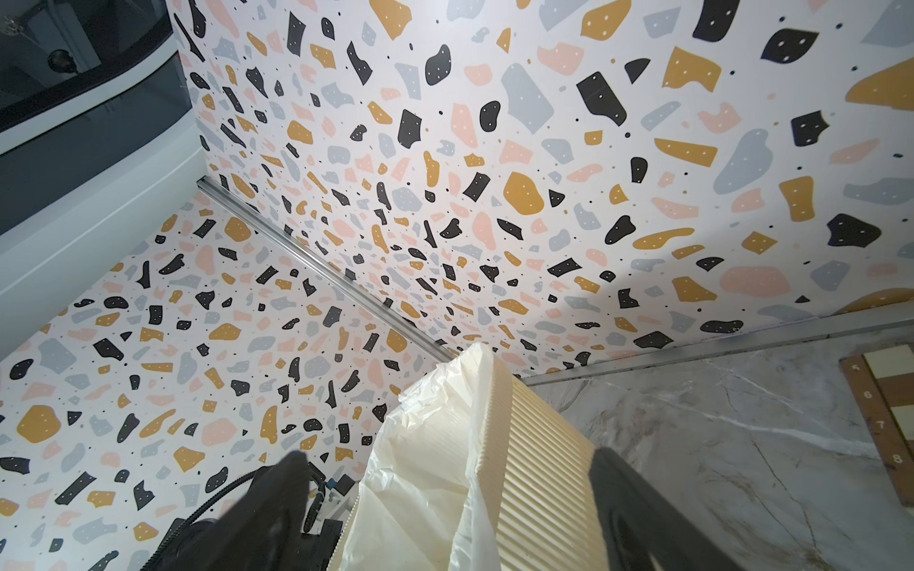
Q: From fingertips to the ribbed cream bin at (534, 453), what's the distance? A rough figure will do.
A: 16 centimeters
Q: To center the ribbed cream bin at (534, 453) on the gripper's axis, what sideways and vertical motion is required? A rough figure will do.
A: 6 centimeters right; 12 centimeters down
